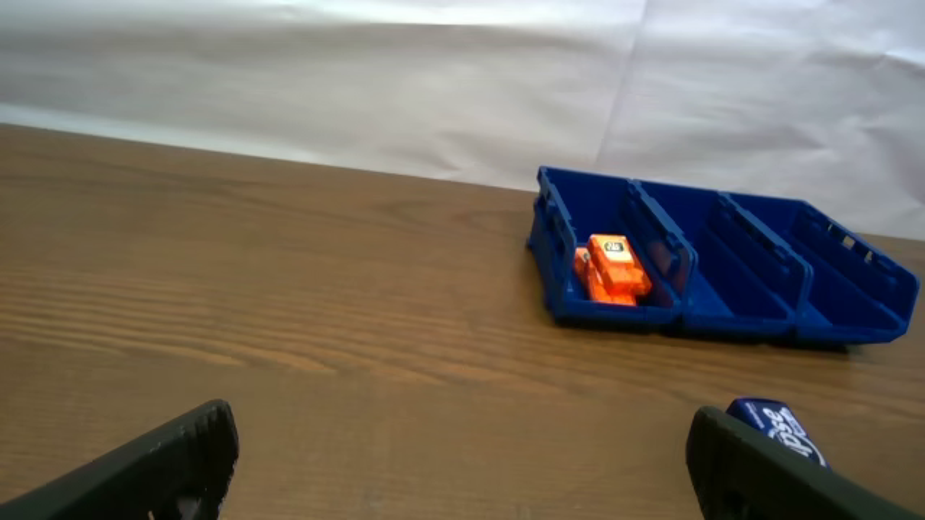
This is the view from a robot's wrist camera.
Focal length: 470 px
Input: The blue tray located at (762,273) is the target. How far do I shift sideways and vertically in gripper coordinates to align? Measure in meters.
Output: right by 0.256, down by 0.121
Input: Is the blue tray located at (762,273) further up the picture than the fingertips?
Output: yes
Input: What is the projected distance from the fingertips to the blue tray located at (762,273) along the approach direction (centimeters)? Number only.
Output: 31.1
